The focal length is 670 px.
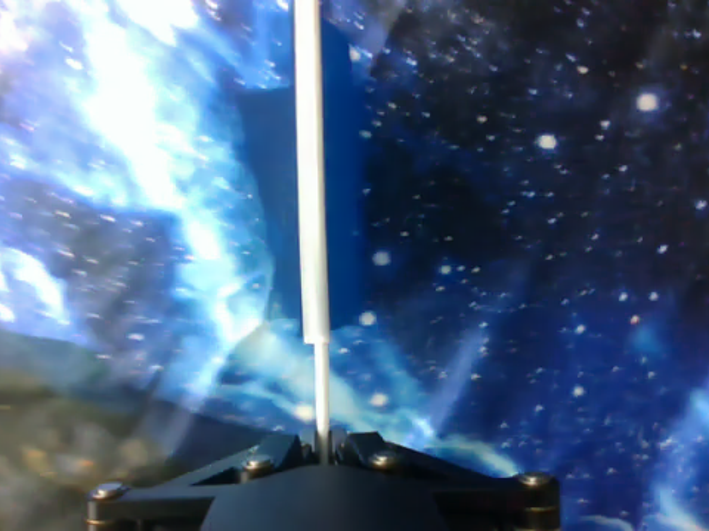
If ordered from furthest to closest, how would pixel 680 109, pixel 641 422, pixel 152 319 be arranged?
pixel 152 319
pixel 641 422
pixel 680 109

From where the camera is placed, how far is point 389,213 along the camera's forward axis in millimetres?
388

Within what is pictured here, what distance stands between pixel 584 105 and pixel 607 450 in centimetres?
19.9

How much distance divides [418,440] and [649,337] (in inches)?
5.73

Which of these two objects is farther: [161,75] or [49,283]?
[49,283]

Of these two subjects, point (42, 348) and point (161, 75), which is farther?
point (42, 348)

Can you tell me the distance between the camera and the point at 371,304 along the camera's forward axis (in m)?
0.401

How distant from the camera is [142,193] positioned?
40.8cm

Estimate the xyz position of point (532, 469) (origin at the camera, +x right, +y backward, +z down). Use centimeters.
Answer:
(10.6, -40.6, 12.2)

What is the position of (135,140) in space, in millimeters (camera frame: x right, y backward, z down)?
(-134, -402, -76)

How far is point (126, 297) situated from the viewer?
42.4 cm

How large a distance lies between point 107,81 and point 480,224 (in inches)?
9.36

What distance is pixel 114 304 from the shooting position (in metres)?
0.427

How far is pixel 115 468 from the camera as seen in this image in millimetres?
451

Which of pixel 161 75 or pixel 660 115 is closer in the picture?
pixel 660 115

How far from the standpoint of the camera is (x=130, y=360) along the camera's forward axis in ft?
1.421

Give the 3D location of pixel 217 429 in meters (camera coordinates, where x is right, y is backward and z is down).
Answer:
(-0.089, -0.433, 0.107)

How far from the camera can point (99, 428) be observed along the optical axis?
1.467ft

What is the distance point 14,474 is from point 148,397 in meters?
0.123

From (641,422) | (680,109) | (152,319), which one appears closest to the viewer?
(680,109)

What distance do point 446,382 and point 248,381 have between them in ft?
0.408

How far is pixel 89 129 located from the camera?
405 mm

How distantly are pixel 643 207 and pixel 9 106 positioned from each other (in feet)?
1.243
